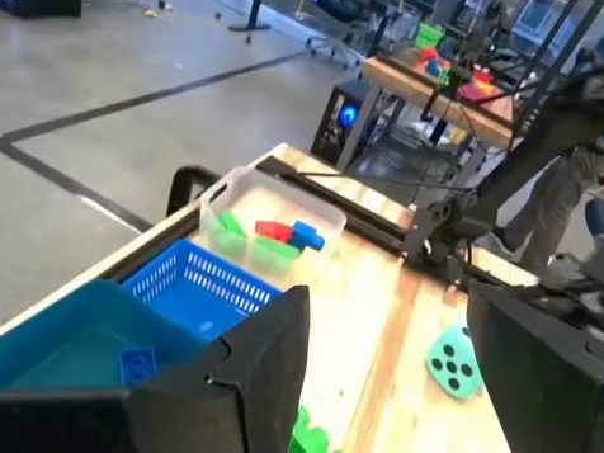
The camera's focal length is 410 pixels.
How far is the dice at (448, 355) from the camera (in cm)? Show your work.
Physical size ≈ 8.9 cm
Opposite edges: (443, 333), (460, 398)
Size in the image = √((460 − 443)² + (398 − 333)²) = 67 px
Distance from the camera = focal length × physical size / size in the image = 410 × 8.9 / 67 = 54.5 cm
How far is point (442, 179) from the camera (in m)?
2.681
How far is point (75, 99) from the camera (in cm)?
221.8
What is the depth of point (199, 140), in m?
2.368
